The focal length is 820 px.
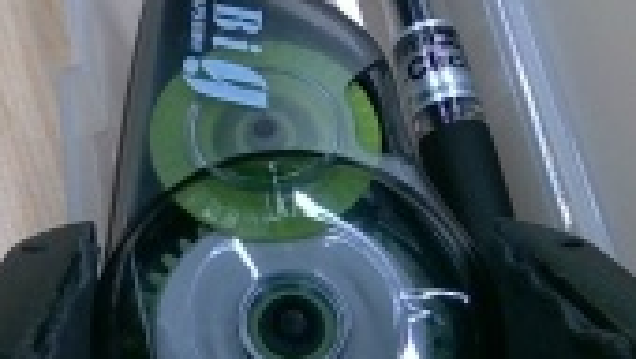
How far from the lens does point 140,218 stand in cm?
8.6

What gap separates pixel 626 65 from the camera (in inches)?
6.17

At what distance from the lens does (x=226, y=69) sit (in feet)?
0.308

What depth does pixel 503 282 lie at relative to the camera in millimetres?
90

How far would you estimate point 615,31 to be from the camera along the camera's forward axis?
0.160 meters

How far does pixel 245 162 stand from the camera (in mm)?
87

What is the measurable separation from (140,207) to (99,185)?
0.176 ft

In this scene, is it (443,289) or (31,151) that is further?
(31,151)

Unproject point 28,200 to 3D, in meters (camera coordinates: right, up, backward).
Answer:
(-0.050, -0.004, -0.136)

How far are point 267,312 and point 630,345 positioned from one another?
0.034m

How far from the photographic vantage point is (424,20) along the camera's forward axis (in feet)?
0.473

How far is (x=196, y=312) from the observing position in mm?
83

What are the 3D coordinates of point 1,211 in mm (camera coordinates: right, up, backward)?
(-54, -5, -135)

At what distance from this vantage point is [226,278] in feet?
0.276

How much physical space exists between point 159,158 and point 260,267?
0.055 feet

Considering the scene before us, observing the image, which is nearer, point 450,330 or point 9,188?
point 450,330

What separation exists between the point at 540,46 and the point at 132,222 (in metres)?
0.097

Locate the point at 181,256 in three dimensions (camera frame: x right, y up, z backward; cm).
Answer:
(-1.5, -0.8, -8.5)

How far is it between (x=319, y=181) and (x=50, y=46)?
83 mm
